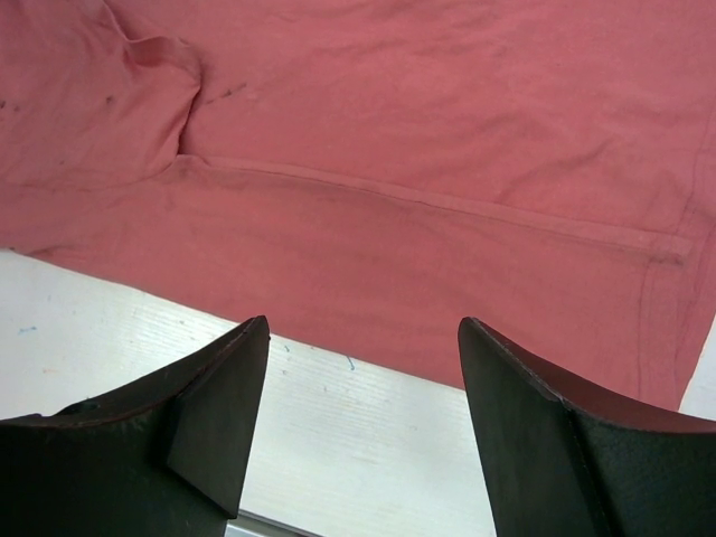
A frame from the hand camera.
depth from camera for the brick-red shirt at (446, 135)
No need to be exact. Approximately 32 centimetres.
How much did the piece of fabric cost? Can't tell from the photo.
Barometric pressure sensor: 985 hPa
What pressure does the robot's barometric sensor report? The barometric sensor reports 985 hPa.
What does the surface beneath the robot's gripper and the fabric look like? It is a flat, whitish surface with a few small blue marks.
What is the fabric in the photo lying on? The fabric is lying on a white surface.
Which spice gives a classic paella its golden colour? Saffron
